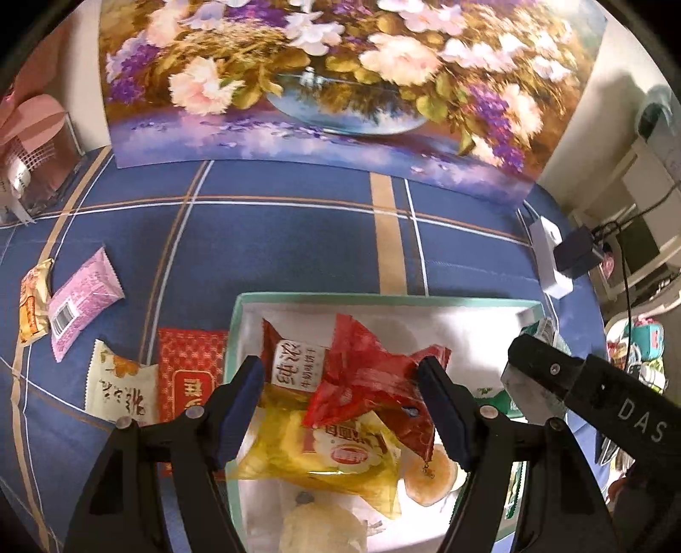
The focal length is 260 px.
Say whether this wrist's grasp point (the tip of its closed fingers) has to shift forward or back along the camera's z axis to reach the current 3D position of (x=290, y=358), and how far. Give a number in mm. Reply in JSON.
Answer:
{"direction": "forward", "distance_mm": 35}

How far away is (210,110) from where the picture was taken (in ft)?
0.685

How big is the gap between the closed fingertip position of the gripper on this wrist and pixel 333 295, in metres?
0.065

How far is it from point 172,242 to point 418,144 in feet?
0.930

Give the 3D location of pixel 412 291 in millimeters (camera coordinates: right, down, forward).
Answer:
(66, 0, 234)

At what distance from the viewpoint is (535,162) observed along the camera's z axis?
25.2 cm

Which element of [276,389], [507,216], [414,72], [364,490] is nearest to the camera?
[364,490]

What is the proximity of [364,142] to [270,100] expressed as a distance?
0.113m

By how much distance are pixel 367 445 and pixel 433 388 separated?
0.066m

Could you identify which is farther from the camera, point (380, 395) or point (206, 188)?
point (206, 188)

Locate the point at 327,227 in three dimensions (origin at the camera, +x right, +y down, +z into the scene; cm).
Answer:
(-1.1, -6.2, 24.6)

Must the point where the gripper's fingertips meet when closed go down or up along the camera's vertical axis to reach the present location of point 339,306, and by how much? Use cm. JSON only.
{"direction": "up", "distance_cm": 2.4}

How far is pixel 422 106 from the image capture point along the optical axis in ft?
0.711

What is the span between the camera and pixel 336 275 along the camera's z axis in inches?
8.91

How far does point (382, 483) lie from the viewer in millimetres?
124

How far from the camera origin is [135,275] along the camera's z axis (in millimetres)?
192

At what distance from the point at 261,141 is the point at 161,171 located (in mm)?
136

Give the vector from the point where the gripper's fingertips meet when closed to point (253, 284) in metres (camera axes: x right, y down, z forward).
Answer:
(-0.072, -0.040, 0.080)

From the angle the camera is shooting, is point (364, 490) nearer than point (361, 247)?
Yes

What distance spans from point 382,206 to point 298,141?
0.393 ft

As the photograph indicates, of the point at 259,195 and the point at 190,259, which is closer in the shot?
the point at 190,259

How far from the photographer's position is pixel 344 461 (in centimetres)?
11.7

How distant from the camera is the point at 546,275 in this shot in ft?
0.878

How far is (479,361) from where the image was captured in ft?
0.701

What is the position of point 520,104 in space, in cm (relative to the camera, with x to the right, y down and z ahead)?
(21.2, -21.9, 19.0)

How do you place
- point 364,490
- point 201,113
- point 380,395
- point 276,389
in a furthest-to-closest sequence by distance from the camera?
point 201,113 → point 276,389 → point 364,490 → point 380,395

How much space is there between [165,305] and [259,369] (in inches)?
5.81
